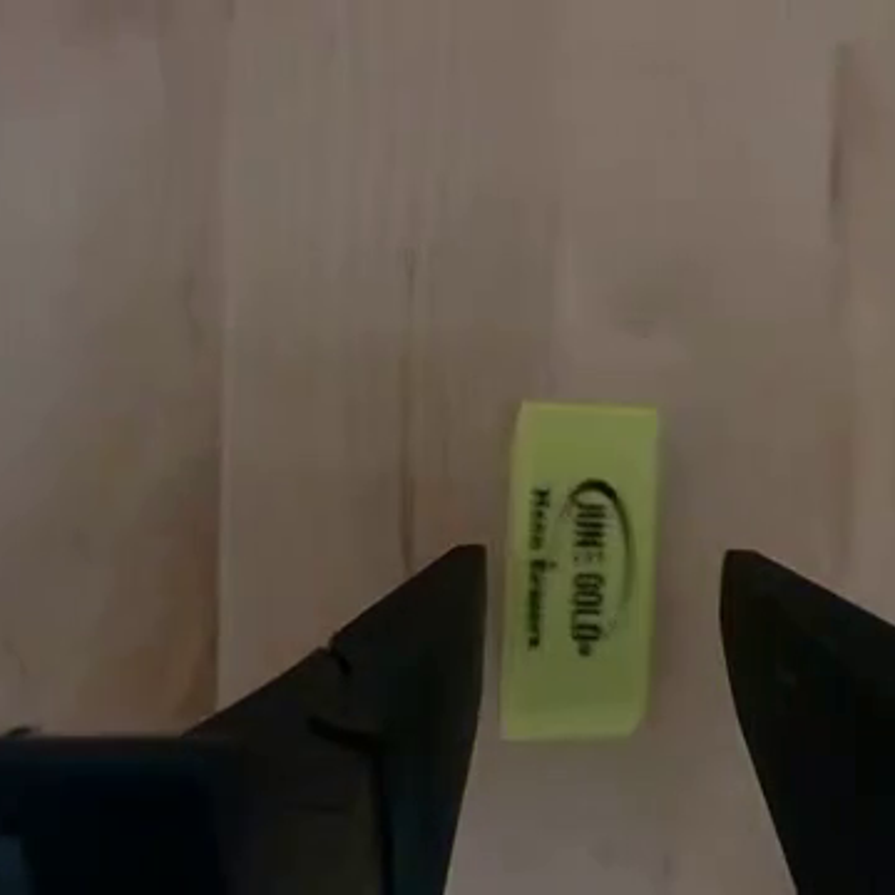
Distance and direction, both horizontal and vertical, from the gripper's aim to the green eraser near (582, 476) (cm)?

left by 0.4 and up by 1.1

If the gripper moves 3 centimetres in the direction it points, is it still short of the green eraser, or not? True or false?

False

